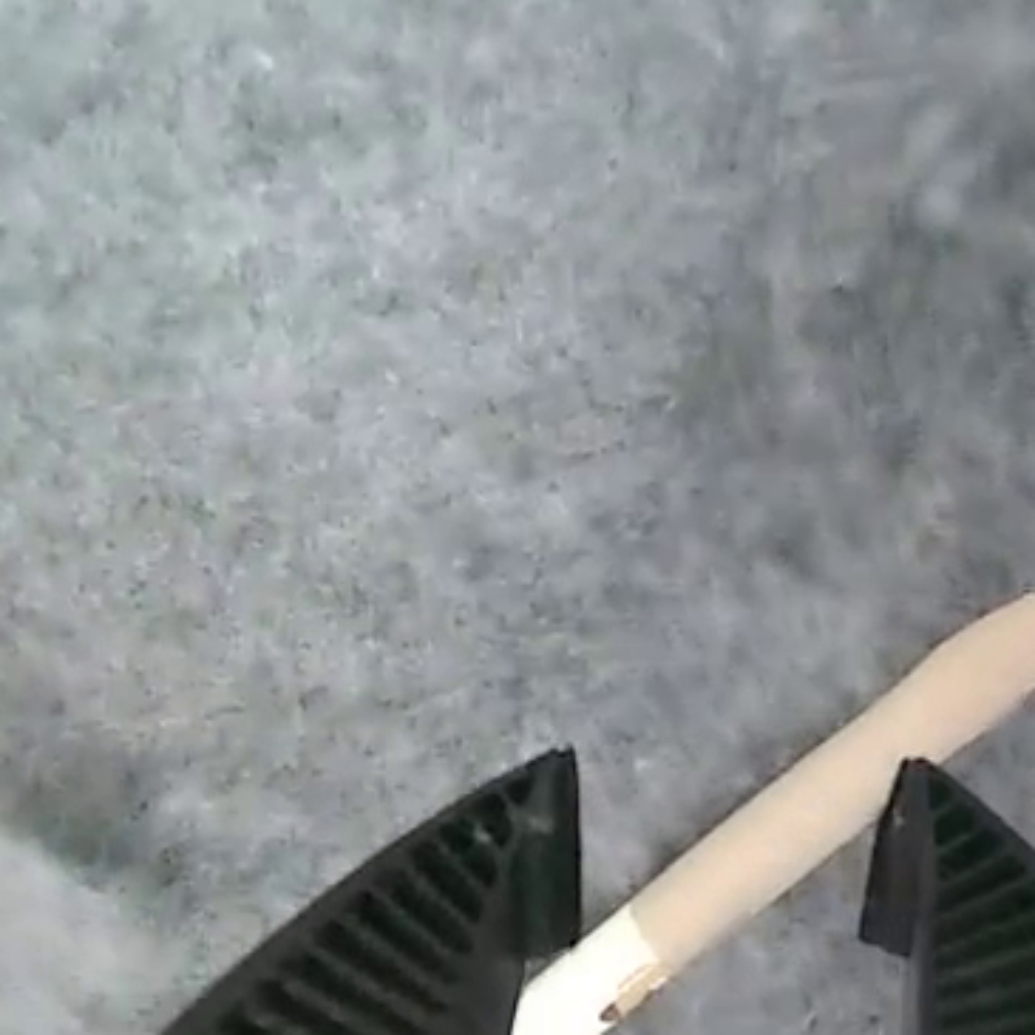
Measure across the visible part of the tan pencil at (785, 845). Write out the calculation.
True size ≈ 1.1 cm
Edge pixels: (749, 802), (808, 872)
Size in pixels = √((808 - 749)² + (872 - 802)²) = 92 px
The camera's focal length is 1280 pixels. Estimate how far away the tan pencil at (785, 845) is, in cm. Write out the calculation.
Distance from the camera = focal length · true size / size in pixels = 1280 · 1.1 / 92 = 15.3 cm
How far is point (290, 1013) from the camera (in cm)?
9.3
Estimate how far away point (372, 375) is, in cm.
16.3
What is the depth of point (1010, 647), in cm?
15.0
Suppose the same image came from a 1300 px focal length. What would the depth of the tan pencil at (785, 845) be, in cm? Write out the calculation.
Distance from the camera = focal length · true size / size in pixels = 1300 · 1.1 / 92 = 15.5 cm
